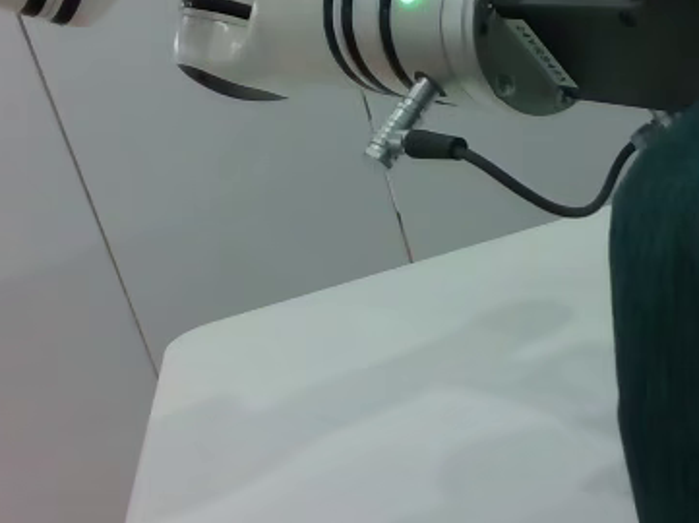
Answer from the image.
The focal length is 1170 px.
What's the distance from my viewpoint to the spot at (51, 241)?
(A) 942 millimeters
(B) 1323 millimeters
B

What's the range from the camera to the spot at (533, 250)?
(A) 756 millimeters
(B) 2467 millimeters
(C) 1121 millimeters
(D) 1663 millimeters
A

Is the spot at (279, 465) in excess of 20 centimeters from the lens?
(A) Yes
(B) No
A

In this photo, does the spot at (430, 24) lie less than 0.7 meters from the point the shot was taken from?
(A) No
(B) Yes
B

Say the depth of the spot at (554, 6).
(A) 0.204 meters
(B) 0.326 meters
B

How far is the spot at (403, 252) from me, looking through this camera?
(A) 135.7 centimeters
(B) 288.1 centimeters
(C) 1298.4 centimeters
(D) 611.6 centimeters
A

